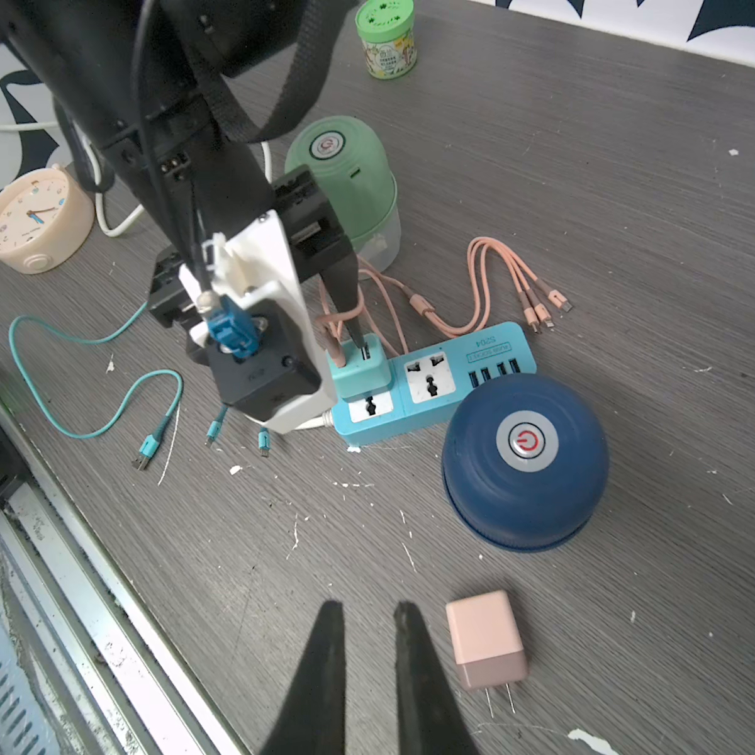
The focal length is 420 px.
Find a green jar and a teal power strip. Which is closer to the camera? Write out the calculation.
Green jar: at (384, 33), depth ~ 46.8 cm
Teal power strip: at (438, 373), depth ~ 32.1 cm
Compare the depths: 32.1 < 46.8
Answer: teal power strip
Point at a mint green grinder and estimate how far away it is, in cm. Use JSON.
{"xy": [338, 148], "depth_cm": 32.1}
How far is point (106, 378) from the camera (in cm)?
43.5
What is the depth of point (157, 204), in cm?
18.6
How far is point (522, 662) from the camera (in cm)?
25.0
